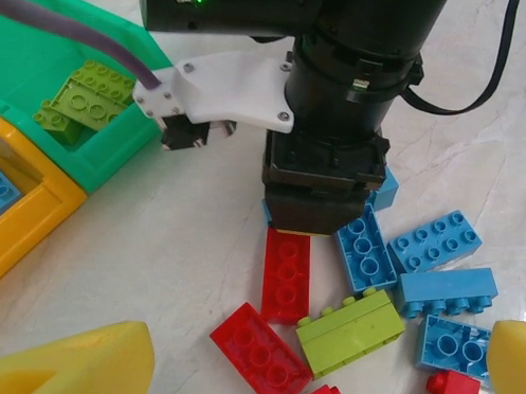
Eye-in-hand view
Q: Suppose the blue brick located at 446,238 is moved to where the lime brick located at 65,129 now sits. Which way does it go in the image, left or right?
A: left
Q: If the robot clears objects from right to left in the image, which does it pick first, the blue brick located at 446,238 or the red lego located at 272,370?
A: the blue brick
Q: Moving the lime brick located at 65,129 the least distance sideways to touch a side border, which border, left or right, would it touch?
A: left
